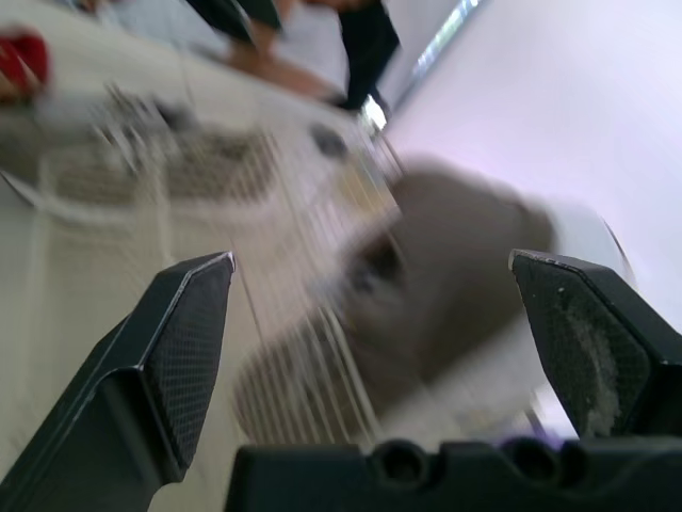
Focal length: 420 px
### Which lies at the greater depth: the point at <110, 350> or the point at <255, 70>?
the point at <255, 70>

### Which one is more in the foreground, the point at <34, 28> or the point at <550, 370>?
the point at <550, 370>

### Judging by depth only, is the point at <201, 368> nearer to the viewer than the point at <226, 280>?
yep

